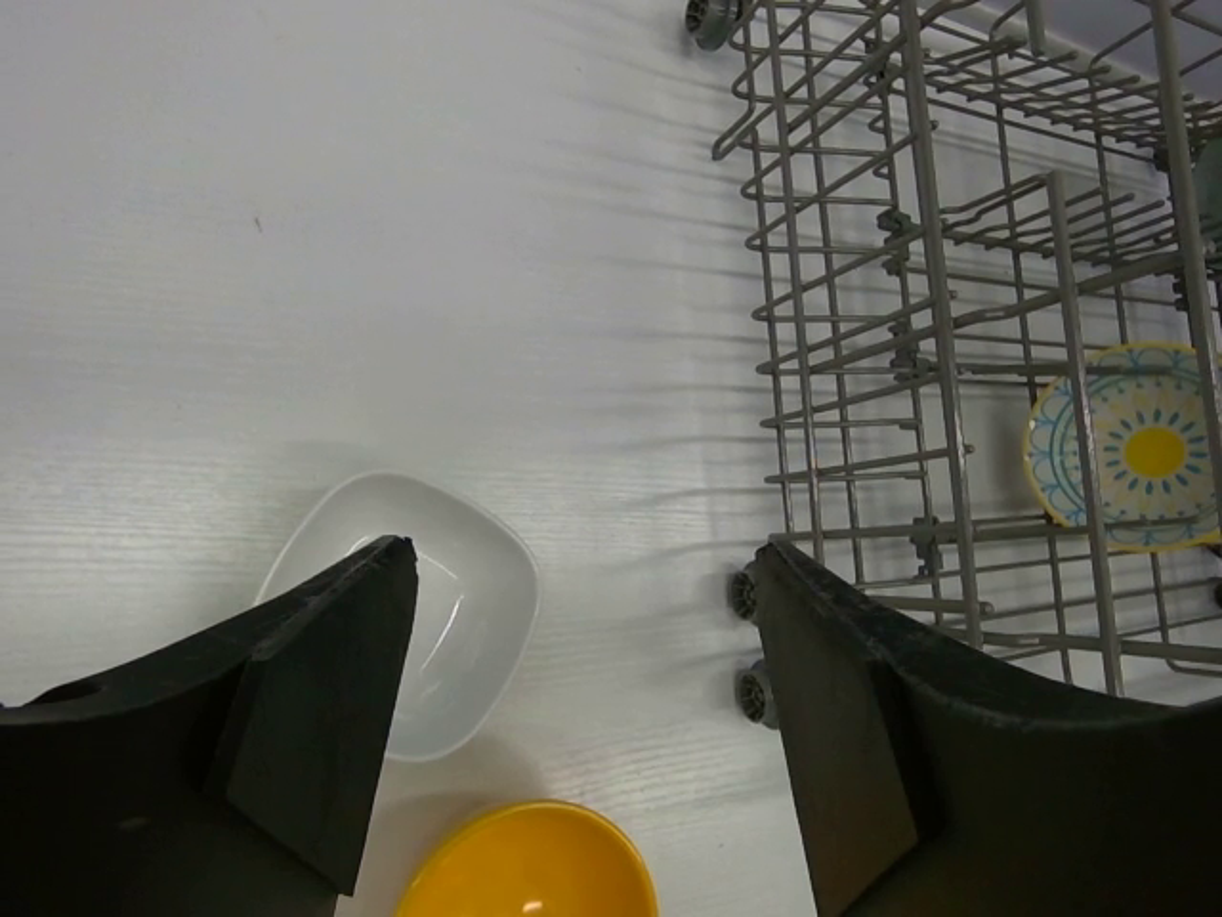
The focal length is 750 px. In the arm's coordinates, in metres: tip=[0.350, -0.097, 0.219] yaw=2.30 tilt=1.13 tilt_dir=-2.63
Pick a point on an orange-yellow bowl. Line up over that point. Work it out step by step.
Orange-yellow bowl: at (527, 858)
Going straight down, the gripper lands at: (409, 588)
Error right in the image ≈ 0.050 m
Error up in the image ≈ -0.113 m
Image right, in the arm's axes = (cos(yaw), sin(yaw)) = (cos(2.30), sin(2.30)) = (-0.666, 0.746)
Image up, in the arm's axes = (-sin(yaw), cos(yaw)) = (-0.746, -0.666)
Move = error right × image right + error up × image up = 0.050 × (-0.666, 0.746) + (-0.113) × (-0.746, -0.666) = (0.051, 0.113) m
Goal = tip + move = (0.350, -0.097) + (0.051, 0.113) = (0.401, 0.016) m
Length of the move = √(0.051² + 0.113²) = 0.124 m
Already lined up (within 0.02 m)? 0.124 ≥ 0.02, so no
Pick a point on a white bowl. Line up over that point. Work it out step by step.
White bowl: at (478, 606)
Going straight down, the gripper lands at: (409, 588)
Error right in the image ≈ 0.029 m
Error up in the image ≈ -0.007 m
Image right, in the arm's axes = (cos(yaw), sin(yaw)) = (cos(2.30), sin(2.30)) = (-0.666, 0.746)
Image up, in the arm's axes = (-sin(yaw), cos(yaw)) = (-0.746, -0.666)
Move = error right × image right + error up × image up = 0.029 × (-0.666, 0.746) + (-0.007) × (-0.746, -0.666) = (-0.014, 0.026) m
Goal = tip + move = (0.350, -0.097) + (-0.014, 0.026) = (0.336, -0.071) m
Length of the move = √((-0.014)² + 0.026²) = 0.030 m
Already lined up (within 0.02 m)? 0.030 ≥ 0.02, so no
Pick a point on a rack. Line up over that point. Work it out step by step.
Rack: at (923, 497)
Going straight down, the gripper lands at: (409, 588)
Error right in the image ≈ 0.297 m
Error up in the image ≈ 0.058 m
Image right, in the arm's axes = (cos(yaw), sin(yaw)) = (cos(2.30), sin(2.30)) = (-0.666, 0.746)
Image up, in the arm's axes = (-sin(yaw), cos(yaw)) = (-0.746, -0.666)
Move = error right × image right + error up × image up = 0.297 × (-0.666, 0.746) + 0.058 × (-0.746, -0.666) = (-0.241, 0.183) m
Goal = tip + move = (0.350, -0.097) + (-0.241, 0.183) = (0.109, 0.086) m
Length of the move = √((-0.241)² + 0.183²) = 0.303 m
Already lined up (within 0.02 m)? 0.303 ≥ 0.02, so no
